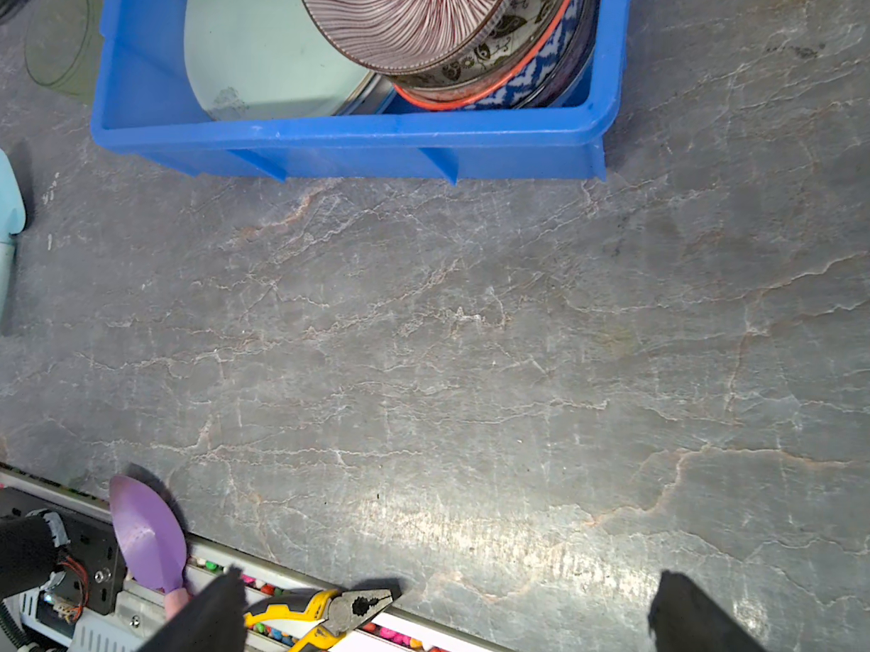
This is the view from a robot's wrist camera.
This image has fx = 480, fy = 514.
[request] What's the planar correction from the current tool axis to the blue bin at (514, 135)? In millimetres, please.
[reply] 34 mm right, 62 mm up.
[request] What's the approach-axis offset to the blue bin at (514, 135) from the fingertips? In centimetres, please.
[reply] 18.1 cm.
